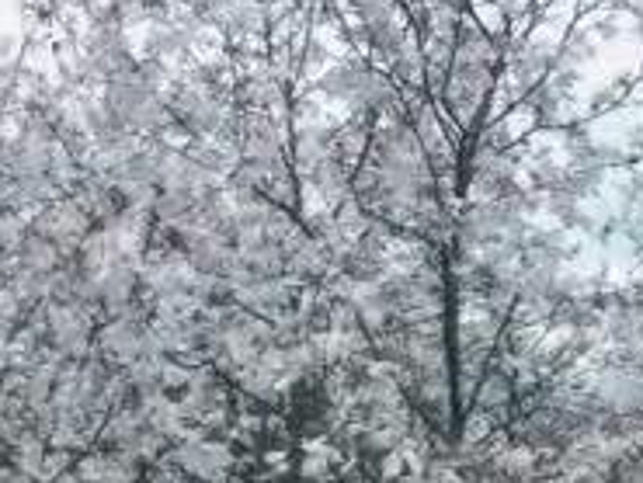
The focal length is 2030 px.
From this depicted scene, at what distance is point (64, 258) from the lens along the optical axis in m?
5.78

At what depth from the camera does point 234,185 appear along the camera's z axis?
6.61 metres

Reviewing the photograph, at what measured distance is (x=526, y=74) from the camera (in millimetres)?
6960

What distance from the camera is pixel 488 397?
7.11 meters

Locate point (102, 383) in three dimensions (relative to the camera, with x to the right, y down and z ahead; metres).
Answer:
(-0.65, 0.42, 6.03)

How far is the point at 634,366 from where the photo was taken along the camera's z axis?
718 centimetres

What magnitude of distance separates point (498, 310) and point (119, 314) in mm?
1619

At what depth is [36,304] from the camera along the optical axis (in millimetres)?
5916

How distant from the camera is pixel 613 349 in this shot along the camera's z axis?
7.01 metres

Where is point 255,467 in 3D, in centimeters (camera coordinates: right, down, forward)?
(-23, 77, 693)

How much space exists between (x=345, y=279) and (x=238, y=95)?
3.87 ft

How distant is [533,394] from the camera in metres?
7.07

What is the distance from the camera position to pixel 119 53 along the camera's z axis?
7042 millimetres

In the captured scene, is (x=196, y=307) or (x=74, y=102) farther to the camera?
(x=74, y=102)

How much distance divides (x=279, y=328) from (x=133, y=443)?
572 mm

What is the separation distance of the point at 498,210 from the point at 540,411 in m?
0.80

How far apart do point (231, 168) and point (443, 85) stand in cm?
81

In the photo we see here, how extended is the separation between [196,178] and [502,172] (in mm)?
1140

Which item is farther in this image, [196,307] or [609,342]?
[609,342]

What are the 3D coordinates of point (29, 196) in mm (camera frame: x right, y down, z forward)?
(-936, -145, 6486)

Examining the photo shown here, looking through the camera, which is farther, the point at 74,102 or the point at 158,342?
the point at 74,102
